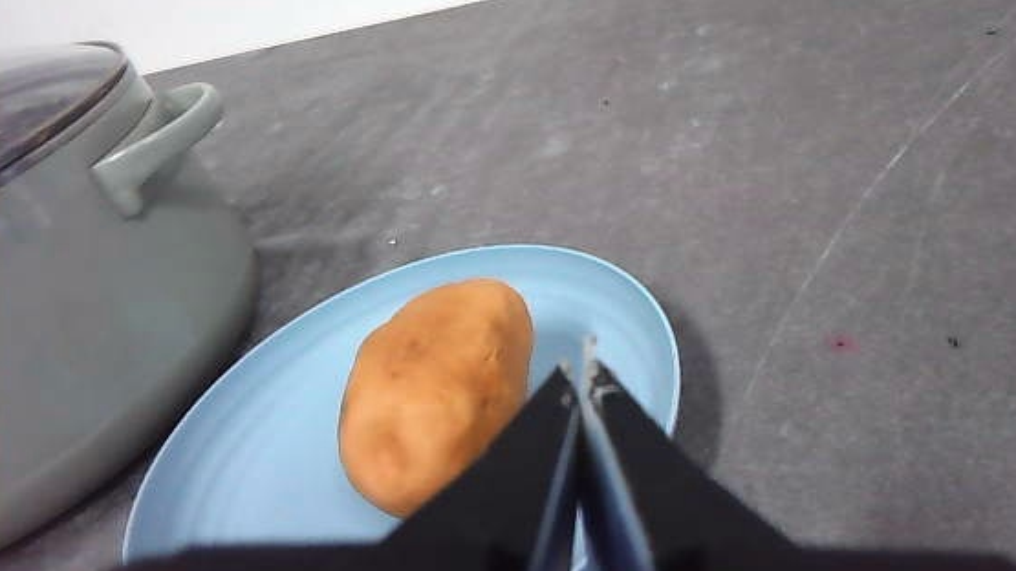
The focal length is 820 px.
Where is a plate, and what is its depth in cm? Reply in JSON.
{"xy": [248, 471], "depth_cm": 31.8}
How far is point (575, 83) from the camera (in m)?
0.574
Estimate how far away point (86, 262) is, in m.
0.312
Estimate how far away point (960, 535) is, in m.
0.228
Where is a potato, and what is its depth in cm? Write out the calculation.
Location: (434, 388)
Endpoints: (346, 472), (521, 298)
Apparent span = √((521 − 346)² + (472 − 298)²) = 247 px
Physical span ≈ 8.3 cm
Depth = focal length × physical span / apparent span = 820 × 8.3 / 247 = 27.6 cm
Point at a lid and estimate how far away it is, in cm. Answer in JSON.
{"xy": [37, 90], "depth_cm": 43.0}
